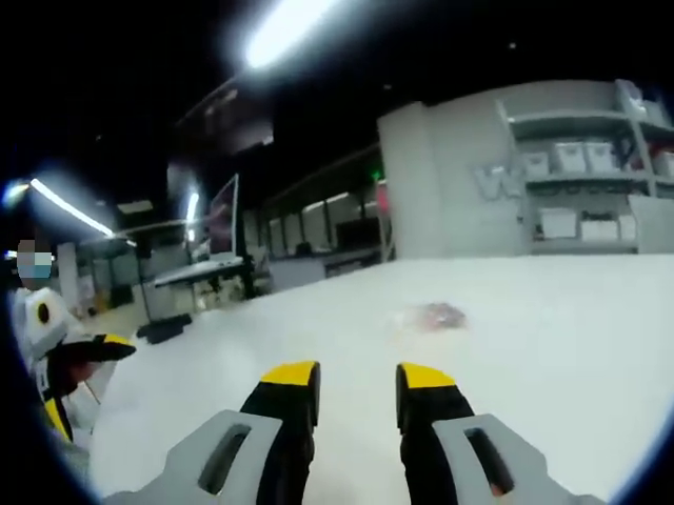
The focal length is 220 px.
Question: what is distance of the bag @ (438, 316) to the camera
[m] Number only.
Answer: 0.32

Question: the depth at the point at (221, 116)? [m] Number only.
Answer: 0.52

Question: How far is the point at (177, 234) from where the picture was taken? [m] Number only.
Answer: 3.40

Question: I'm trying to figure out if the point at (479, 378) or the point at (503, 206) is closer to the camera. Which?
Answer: point at (479, 378)

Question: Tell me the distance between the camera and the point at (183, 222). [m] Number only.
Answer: 3.56

